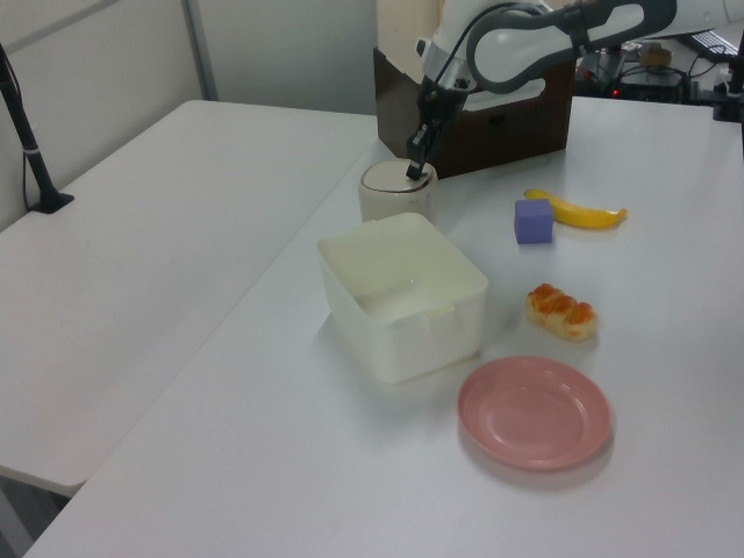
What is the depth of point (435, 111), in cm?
109.1
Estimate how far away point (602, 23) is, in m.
0.860
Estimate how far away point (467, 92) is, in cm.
110.2
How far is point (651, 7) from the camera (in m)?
0.837
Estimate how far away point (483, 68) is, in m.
0.928
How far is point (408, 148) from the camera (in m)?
1.125
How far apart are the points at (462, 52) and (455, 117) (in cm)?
11.0
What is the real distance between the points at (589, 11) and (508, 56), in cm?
10.9
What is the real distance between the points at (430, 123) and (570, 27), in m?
0.284
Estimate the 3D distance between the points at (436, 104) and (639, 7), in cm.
33.2
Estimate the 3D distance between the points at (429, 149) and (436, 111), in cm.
7.6
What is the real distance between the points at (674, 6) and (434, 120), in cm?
37.7
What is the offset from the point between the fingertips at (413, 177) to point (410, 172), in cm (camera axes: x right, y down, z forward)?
-0.5, -0.5, -1.7
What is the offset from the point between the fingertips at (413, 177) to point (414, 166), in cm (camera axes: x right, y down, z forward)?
0.0, -1.4, -2.7
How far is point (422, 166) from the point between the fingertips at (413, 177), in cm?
3.1
